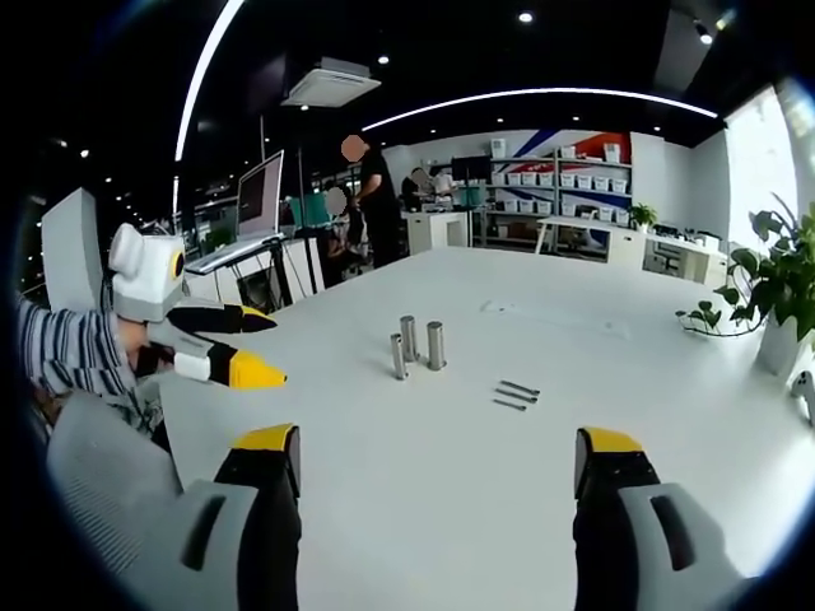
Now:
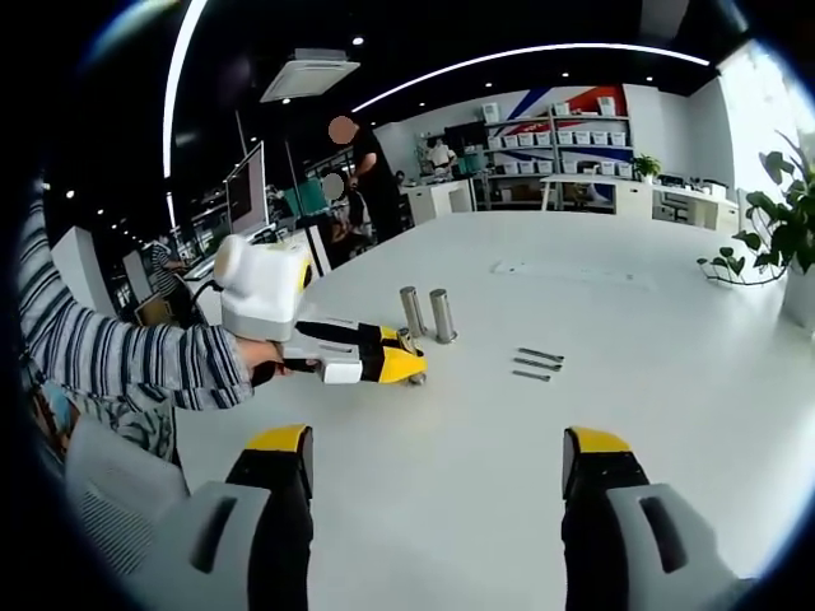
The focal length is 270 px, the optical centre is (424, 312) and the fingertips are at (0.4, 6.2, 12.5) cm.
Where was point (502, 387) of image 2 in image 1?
[483, 413]
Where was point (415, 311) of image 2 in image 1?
[412, 338]
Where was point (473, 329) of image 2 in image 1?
[460, 359]
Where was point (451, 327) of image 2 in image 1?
[442, 357]
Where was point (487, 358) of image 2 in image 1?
[471, 386]
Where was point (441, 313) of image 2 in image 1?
[435, 343]
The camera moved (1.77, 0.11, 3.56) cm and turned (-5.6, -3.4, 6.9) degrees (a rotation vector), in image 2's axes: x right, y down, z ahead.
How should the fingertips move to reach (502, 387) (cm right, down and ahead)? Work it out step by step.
Match in image 1: (483, 413)
Lens distortion: too large to triangulate
Depth ≈ 24.7 cm
Right of the camera ≈ 7.5 cm
Down from the camera ≈ 7.3 cm
Offset = (right, down, depth) - fingertips = (7.5, 7.3, 24.7) - (0.4, 6.2, 12.5) = (7.1, 1.1, 12.2) cm
Is that point where the fingertips would close? no
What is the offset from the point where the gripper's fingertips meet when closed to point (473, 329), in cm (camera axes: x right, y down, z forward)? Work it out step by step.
Match in image 1: (460, 359)
Lens distortion: small
Without the rotation = (460, 359) rotated by (5.6, 3.4, -6.9) degrees = (480, 327)
Parallax in x = 480 - 473 = 7 px, too small to triangulate
Depth ≈ 34.5 cm
Right of the camera = (x - centre x) · depth / focal length = (473 - 424) · 34.5 / 270 = 6.3 cm
Down from the camera = (y - centre y) · depth / focal length = (329 - 312) · 34.5 / 270 = 2.2 cm
Offset = (right, down, depth) - fingertips = (6.3, 2.2, 34.5) - (0.4, 6.2, 12.5) = (5.9, -4.0, 22.0) cm
Is that point where the fingertips would close? no
